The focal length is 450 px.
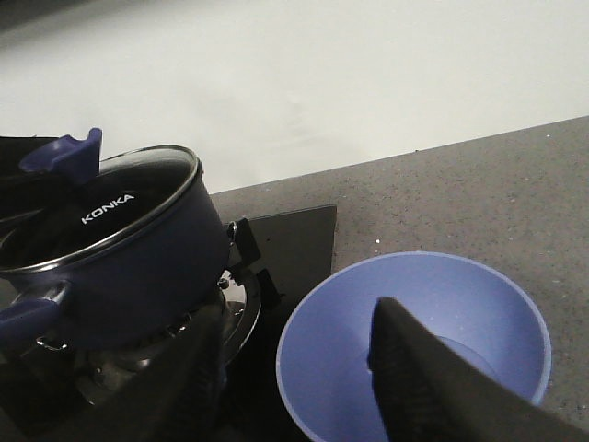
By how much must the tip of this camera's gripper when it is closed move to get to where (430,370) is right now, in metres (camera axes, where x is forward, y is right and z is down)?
(-0.038, 0.022, -0.004)

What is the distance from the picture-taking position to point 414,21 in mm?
528

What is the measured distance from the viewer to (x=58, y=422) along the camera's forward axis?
374 millimetres

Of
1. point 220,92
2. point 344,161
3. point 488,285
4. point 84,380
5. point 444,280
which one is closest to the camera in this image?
point 488,285

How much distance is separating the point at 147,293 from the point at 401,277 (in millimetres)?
180

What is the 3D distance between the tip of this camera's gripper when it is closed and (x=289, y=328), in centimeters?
17.9

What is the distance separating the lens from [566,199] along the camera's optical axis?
17.07 inches

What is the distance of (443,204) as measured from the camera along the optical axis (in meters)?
0.484

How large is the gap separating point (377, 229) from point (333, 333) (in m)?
0.184

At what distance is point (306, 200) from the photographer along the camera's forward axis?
57.1cm

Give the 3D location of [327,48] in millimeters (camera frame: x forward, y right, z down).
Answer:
(546, 35, -197)

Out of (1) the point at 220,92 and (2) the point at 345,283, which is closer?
(2) the point at 345,283

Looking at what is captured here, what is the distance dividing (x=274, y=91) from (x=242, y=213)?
162mm

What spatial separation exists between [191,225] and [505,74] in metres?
0.436

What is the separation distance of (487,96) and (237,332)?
422 millimetres

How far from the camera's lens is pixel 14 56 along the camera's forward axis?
0.568 metres

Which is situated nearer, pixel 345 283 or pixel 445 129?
pixel 345 283

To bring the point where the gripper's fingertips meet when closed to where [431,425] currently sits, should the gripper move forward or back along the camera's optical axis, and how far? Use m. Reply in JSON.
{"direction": "back", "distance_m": 0.044}

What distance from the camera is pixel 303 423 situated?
230 mm

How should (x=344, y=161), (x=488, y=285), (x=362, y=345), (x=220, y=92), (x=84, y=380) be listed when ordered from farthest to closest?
(x=344, y=161) > (x=220, y=92) > (x=84, y=380) > (x=362, y=345) > (x=488, y=285)

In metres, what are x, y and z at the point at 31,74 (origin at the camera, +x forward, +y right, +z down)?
(0.579, -0.339, -0.175)

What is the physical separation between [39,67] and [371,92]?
0.421 meters

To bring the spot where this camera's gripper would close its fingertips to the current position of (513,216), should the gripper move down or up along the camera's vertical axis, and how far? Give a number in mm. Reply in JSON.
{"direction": "up", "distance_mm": 27}

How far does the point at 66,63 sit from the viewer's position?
0.570m

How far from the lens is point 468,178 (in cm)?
51.1

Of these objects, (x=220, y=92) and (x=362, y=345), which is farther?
(x=220, y=92)

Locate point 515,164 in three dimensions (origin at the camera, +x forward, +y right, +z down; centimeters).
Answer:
(50.7, 24.3, -5.3)
